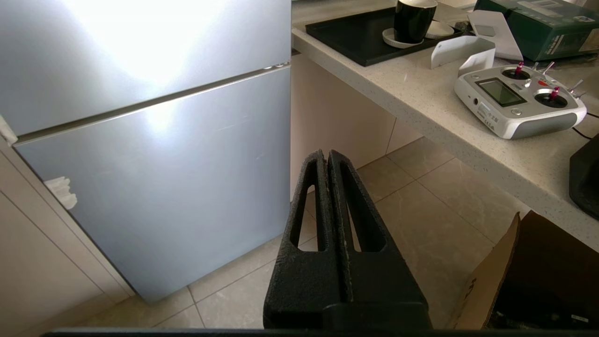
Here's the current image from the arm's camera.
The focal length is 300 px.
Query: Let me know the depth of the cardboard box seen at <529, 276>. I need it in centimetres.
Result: Depth: 99.9 cm.
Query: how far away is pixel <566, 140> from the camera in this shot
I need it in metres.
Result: It's roughly 0.509 m from the lens.
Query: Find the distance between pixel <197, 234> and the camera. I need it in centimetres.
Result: I'd say 100.8 cm.
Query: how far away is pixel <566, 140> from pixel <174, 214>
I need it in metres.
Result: Looks like 0.926 m.
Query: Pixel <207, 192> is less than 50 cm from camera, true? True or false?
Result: False.
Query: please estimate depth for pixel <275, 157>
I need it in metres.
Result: Looks like 1.003 m.
